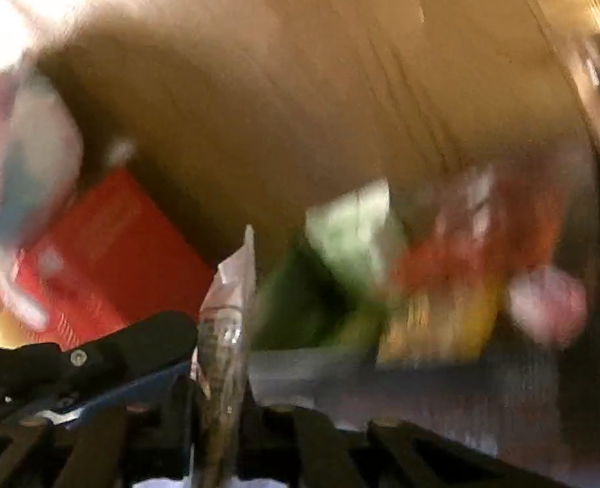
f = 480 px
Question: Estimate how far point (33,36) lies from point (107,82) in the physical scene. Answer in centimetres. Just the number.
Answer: 8.8

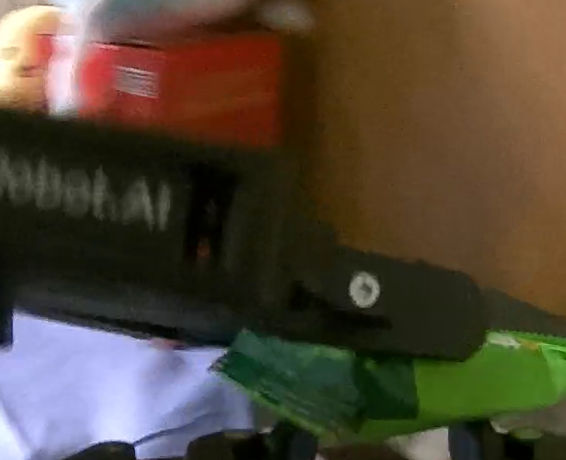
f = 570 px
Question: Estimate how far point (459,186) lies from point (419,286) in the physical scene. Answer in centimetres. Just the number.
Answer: 26.2

